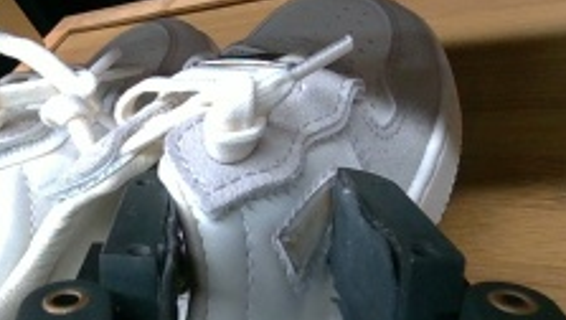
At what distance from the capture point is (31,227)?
4.31 inches

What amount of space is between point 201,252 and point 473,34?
173 mm

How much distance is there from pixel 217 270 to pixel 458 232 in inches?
3.68

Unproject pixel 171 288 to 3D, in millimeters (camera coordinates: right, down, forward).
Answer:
(-16, 19, 78)

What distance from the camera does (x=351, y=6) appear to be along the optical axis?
167 millimetres

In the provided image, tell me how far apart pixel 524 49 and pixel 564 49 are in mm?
12

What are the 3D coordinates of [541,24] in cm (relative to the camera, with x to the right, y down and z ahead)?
(9.2, -4.9, 21.3)

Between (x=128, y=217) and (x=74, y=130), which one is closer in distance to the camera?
(x=128, y=217)

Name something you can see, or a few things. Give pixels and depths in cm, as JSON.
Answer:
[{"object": "shoe", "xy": [257, 242], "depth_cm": 9.0}]

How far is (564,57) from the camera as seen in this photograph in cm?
19.7

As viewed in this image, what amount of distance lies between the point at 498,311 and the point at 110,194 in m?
0.07

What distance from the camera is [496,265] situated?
0.15 metres

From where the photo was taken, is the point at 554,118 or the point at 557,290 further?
the point at 554,118

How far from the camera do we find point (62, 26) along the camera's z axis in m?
0.39

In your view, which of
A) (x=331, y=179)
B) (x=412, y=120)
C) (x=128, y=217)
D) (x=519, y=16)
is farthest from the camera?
(x=519, y=16)

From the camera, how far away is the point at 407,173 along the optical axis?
122mm

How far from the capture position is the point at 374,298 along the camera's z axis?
8.1cm

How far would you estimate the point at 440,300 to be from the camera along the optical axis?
74 millimetres
